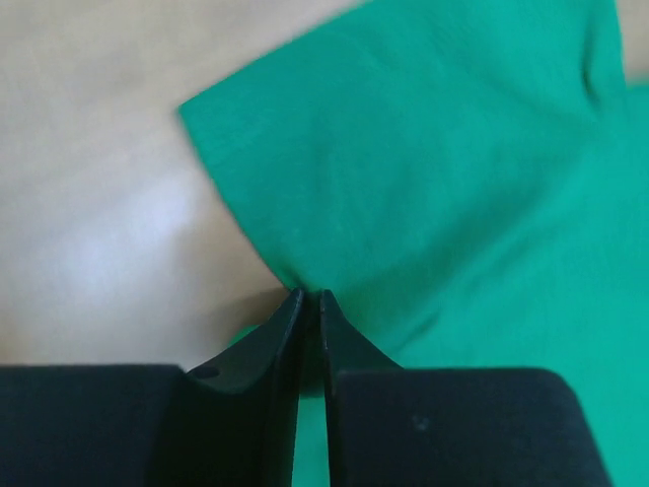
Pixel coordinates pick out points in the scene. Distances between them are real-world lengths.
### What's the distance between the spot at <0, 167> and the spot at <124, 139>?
Straight line: 3.8 cm.

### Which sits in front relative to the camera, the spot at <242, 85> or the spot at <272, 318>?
Looks like the spot at <272, 318>.

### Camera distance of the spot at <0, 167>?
Roughly 12.4 cm.

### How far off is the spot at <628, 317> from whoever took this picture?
Estimated at 17.8 cm.

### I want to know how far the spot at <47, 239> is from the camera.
Roughly 13.1 cm.

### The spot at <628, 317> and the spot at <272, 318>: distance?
My estimate is 16.6 cm.

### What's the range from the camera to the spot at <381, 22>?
Maybe 14.0 cm.

